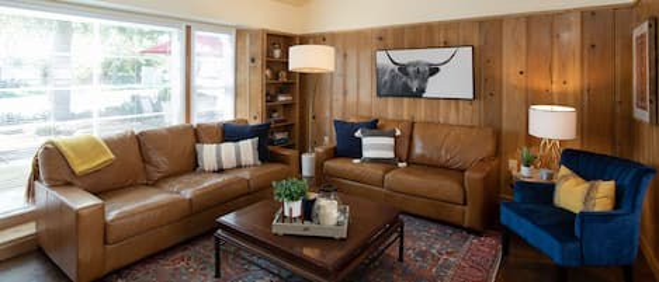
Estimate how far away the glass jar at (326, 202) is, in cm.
226.0
